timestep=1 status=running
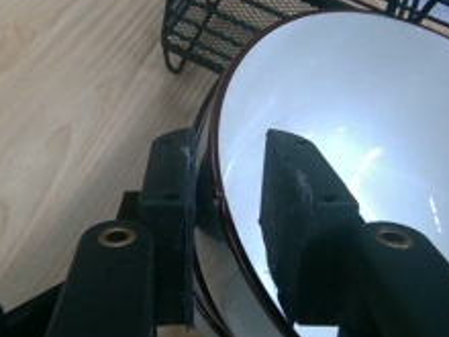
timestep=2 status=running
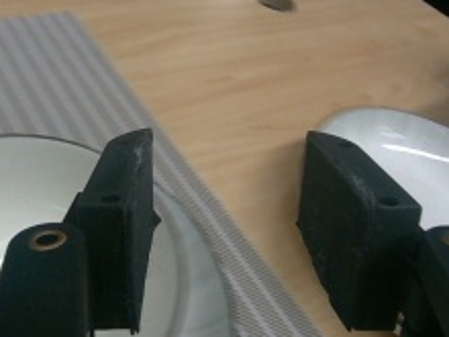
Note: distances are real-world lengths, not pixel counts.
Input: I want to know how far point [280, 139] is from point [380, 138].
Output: 71 mm
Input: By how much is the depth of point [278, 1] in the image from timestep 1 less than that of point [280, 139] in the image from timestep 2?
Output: 55 mm
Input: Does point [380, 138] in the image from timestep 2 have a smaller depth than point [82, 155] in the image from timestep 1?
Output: no
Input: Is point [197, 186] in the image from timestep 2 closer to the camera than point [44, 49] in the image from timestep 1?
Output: no
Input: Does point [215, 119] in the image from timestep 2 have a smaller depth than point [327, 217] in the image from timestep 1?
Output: no
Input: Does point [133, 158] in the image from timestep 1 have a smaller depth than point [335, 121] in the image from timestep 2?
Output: yes
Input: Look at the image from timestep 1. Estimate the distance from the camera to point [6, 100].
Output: 223 mm
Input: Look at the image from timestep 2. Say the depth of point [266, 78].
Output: 387 mm
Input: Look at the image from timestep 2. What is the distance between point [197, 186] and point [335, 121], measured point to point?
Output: 102 mm
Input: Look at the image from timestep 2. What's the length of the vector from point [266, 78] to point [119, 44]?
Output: 129 mm
